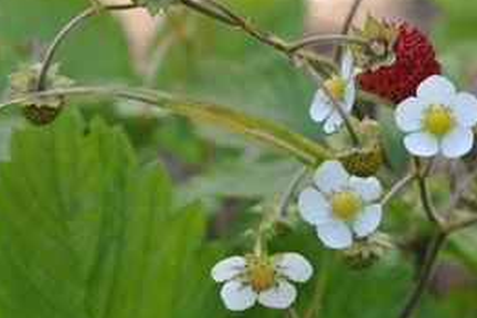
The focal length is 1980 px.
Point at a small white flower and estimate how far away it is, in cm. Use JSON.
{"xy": [260, 278], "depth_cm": 27.3}
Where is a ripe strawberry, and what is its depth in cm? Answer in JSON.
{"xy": [402, 66], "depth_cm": 28.1}
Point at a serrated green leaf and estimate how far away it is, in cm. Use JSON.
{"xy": [95, 275], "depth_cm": 30.9}
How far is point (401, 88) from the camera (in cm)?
28.4
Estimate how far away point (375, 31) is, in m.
0.27
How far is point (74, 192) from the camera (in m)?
0.31
